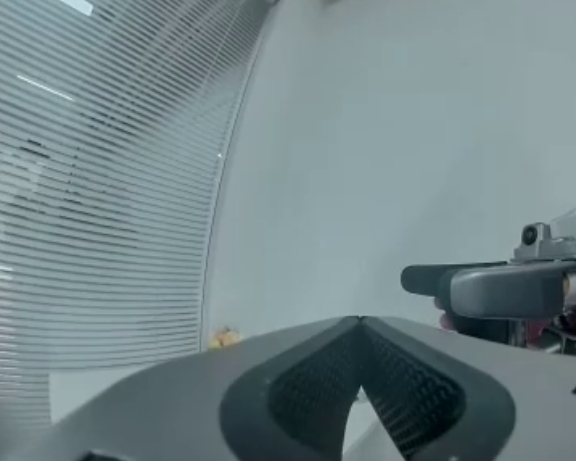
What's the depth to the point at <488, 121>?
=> 55 centimeters
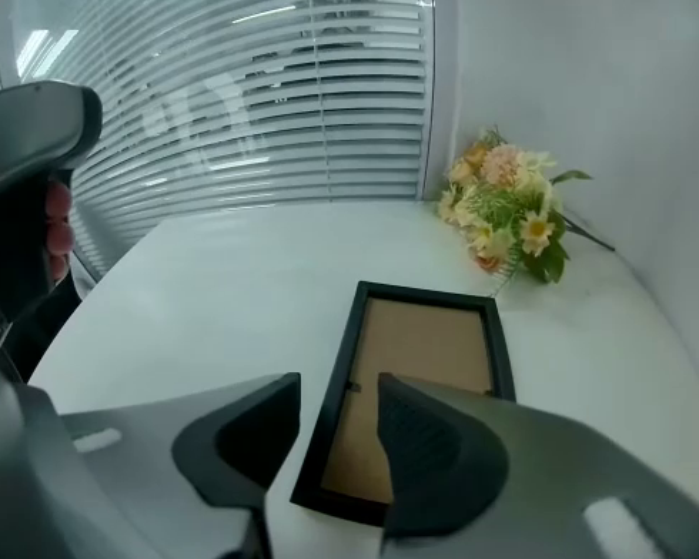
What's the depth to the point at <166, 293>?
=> 19 centimeters
